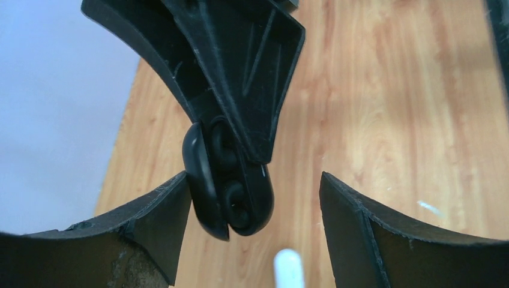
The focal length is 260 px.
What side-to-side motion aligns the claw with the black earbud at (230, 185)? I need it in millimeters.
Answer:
left 13 mm
